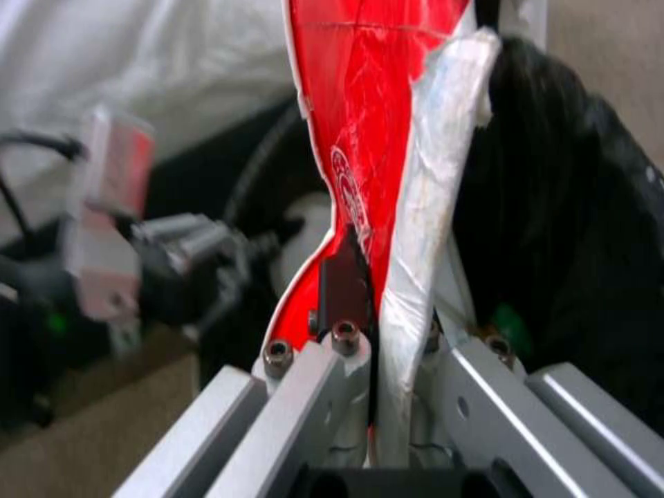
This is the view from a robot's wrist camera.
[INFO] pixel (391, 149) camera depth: 10.8 centimeters.
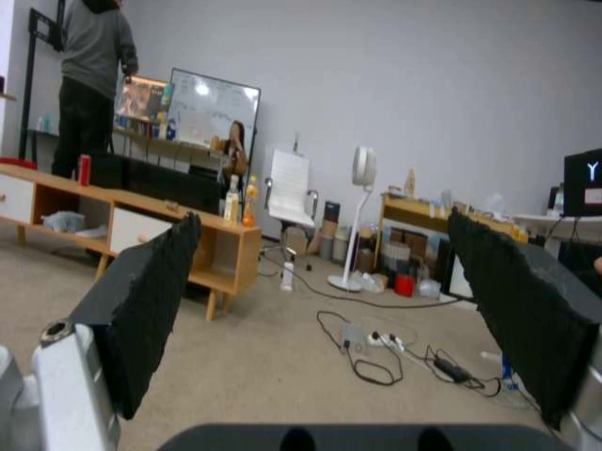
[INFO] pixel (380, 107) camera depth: 438.7 centimeters.
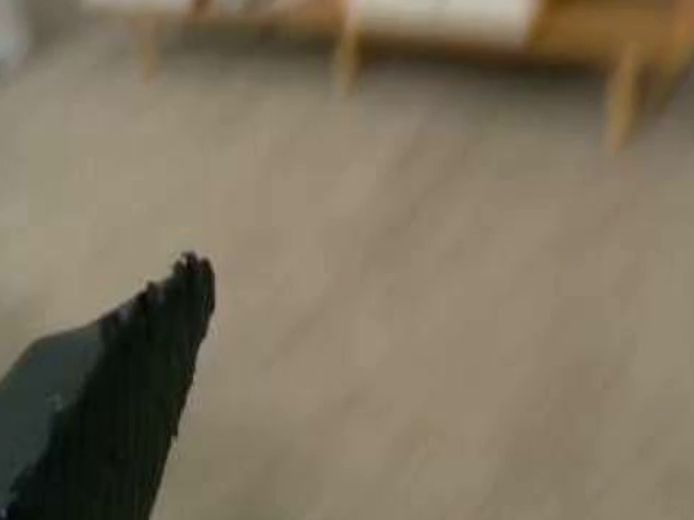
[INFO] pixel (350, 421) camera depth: 91.0 centimeters.
